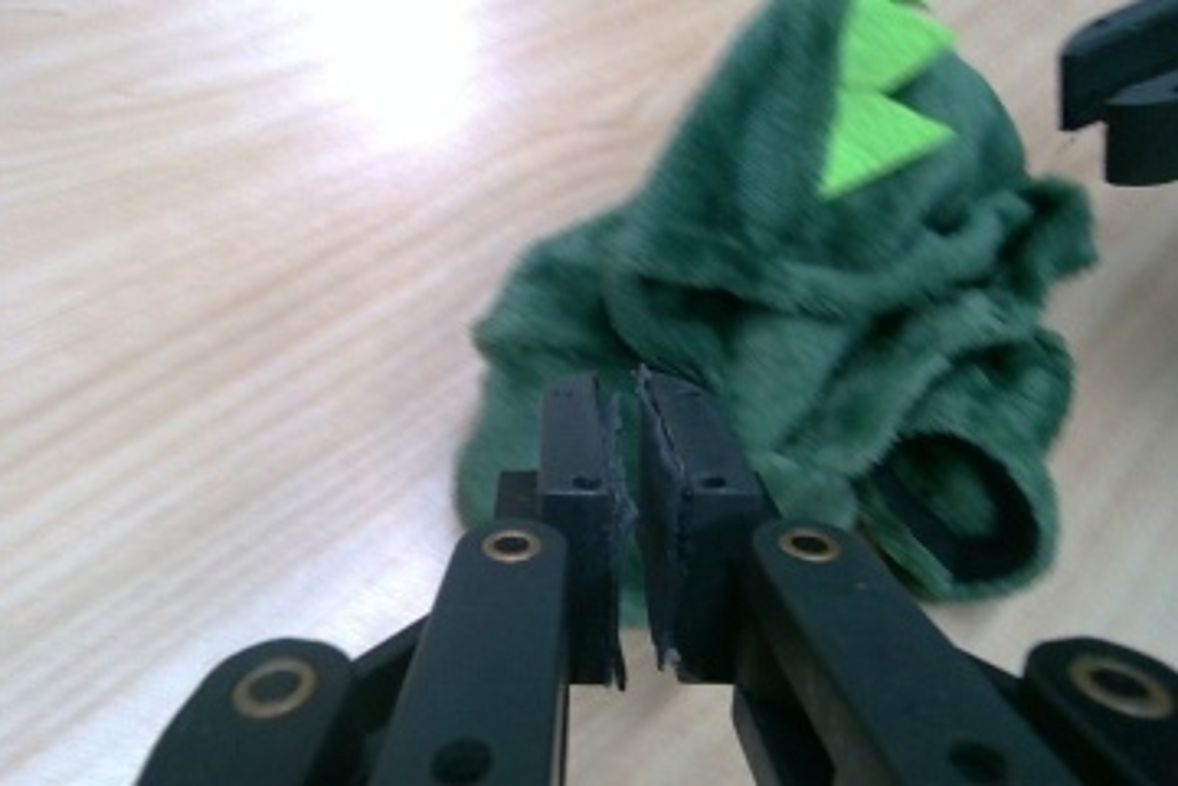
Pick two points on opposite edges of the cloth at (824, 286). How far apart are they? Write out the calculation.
True size ≈ 12.3 cm
Edge pixels: (536, 248), (1039, 316)
Size in pixels = sqrt((1039 - 536)^2 + (316 - 248)^2) = 508 px
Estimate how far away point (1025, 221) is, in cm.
17.2
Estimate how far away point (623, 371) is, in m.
0.155
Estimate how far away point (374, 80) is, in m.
0.259
